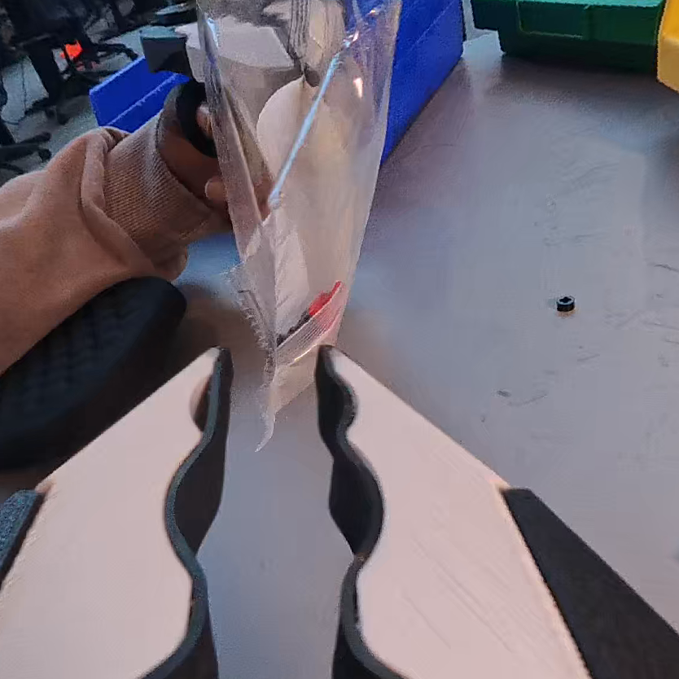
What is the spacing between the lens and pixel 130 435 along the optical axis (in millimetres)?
102

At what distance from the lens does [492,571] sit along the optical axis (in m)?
0.080

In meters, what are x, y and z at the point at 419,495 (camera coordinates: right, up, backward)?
(0.011, -0.023, -0.093)

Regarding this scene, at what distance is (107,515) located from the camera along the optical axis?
0.085m

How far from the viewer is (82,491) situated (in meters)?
0.089

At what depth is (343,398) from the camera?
122 millimetres

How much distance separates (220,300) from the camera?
408 millimetres

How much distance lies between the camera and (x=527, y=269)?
13.63 inches

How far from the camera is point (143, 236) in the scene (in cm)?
37.9

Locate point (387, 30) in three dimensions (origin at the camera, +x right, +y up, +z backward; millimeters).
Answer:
(8, 61, -145)

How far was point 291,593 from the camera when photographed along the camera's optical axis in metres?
0.220

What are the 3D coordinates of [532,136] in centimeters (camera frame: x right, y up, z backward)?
(12.5, 12.9, -47.5)
